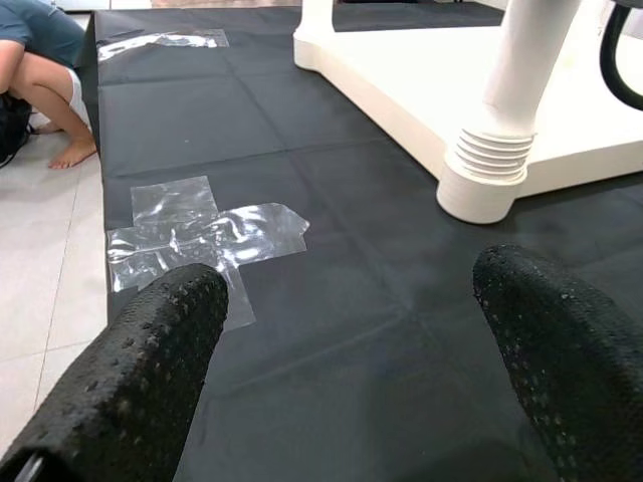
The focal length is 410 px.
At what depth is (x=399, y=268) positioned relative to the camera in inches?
8.86

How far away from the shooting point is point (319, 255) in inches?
9.00

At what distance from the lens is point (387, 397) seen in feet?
0.541

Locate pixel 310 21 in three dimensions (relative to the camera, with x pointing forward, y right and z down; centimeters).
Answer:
(45.7, -1.8, -24.4)

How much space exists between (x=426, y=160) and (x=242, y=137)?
0.483ft

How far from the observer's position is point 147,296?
7.7cm

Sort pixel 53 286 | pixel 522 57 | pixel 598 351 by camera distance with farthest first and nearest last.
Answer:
1. pixel 53 286
2. pixel 522 57
3. pixel 598 351

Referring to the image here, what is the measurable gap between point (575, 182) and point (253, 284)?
0.241 m

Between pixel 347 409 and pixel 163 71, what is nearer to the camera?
pixel 347 409

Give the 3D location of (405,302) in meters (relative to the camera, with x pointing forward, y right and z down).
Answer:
(0.206, 0.040, 0.032)

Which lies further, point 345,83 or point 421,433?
point 345,83

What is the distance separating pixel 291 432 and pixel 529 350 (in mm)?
103

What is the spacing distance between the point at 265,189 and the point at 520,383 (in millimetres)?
218

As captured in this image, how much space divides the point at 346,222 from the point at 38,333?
3.361 ft

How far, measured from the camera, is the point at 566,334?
0.069 m

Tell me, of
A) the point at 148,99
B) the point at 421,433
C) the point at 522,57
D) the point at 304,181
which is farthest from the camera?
the point at 148,99

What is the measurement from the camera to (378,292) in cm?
21.0

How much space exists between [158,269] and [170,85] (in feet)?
0.857

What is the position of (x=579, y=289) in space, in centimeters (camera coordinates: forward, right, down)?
(7.2, 4.4, 0.9)

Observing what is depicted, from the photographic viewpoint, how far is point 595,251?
0.809ft

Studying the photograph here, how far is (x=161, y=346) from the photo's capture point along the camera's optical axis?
0.067 meters

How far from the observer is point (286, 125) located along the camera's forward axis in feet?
1.157

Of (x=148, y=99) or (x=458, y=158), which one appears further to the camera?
(x=148, y=99)
